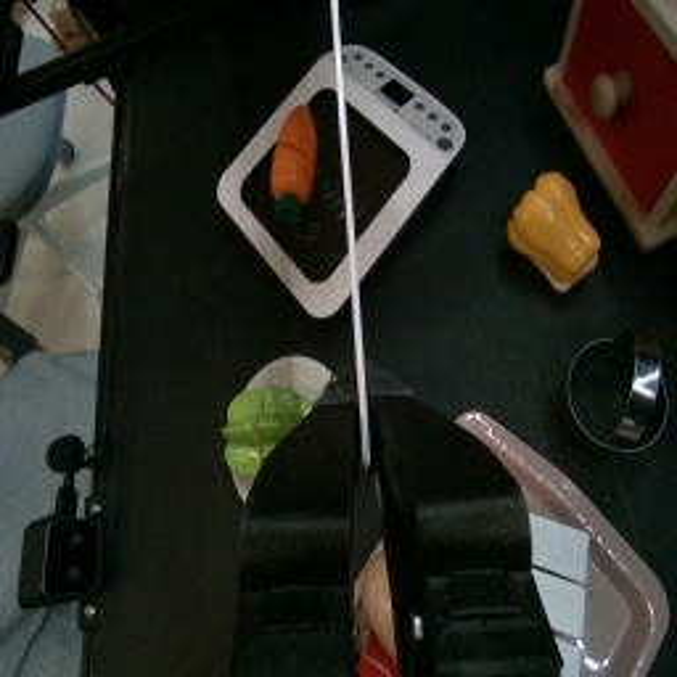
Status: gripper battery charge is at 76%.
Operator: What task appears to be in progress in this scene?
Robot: Handling toy food items
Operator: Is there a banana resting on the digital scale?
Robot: No, there is not.
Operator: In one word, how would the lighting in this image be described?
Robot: Dim
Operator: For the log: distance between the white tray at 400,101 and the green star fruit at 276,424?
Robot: 0.215 metres
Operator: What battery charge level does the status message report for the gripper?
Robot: 76%
